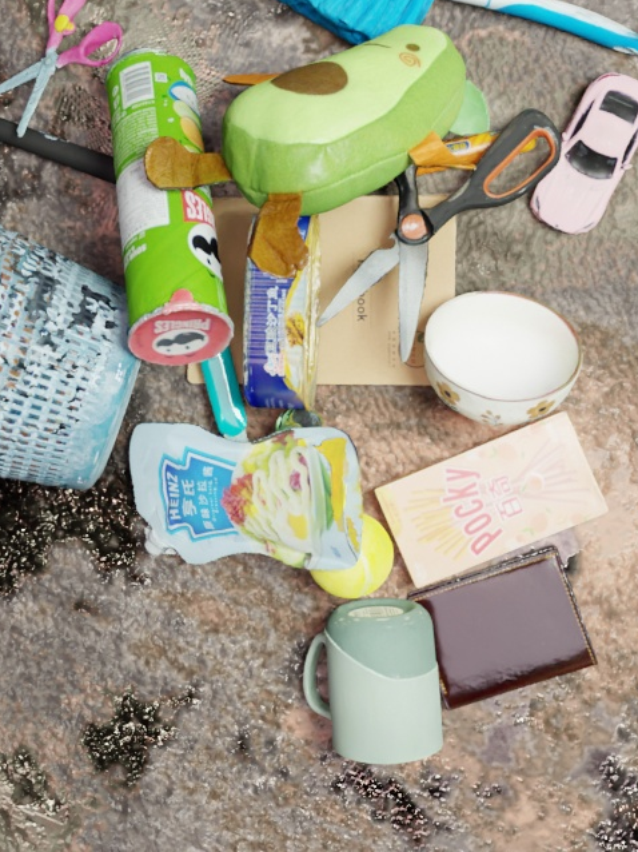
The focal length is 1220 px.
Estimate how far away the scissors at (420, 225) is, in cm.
89.7
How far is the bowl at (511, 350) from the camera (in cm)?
90.2
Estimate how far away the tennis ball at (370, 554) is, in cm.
93.2
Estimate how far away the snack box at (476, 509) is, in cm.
93.6
